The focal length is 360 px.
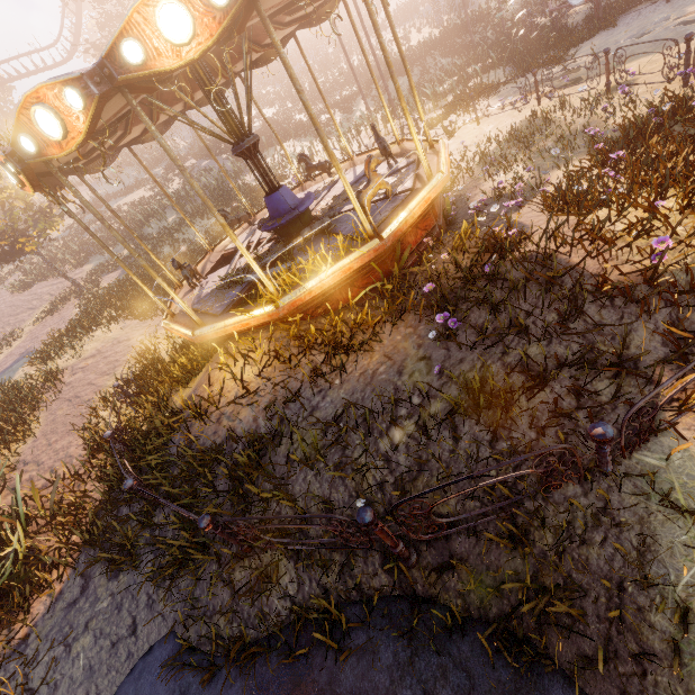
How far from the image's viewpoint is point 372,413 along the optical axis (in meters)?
4.25

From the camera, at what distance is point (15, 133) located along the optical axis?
15.3 feet

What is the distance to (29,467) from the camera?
789cm

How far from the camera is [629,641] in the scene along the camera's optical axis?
263cm

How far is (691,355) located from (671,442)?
1076 millimetres

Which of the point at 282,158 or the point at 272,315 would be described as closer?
the point at 272,315

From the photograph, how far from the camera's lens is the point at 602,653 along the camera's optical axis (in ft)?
8.74

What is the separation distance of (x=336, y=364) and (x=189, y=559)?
10.9ft

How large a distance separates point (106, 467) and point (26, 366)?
8202 millimetres

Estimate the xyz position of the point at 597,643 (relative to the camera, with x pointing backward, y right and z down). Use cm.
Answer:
(-274, 191, 226)

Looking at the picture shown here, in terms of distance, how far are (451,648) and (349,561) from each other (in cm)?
124

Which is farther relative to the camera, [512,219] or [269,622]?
[512,219]

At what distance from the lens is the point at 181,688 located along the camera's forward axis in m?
4.25

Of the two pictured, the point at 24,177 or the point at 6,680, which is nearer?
the point at 6,680

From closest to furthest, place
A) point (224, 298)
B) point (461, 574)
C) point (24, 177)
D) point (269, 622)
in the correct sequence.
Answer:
1. point (461, 574)
2. point (269, 622)
3. point (24, 177)
4. point (224, 298)

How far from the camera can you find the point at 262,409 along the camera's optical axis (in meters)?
5.41

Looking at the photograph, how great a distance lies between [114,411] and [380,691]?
7499mm

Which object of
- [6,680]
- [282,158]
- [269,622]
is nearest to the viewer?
[269,622]

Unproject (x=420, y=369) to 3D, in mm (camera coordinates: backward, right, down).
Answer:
(-4906, 992, 298)

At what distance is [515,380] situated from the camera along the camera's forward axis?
3.98 m

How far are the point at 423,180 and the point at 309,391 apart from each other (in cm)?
470

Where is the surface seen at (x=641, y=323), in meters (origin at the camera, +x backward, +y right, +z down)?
(-3.81, 3.14, -0.26)

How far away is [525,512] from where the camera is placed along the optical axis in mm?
3286
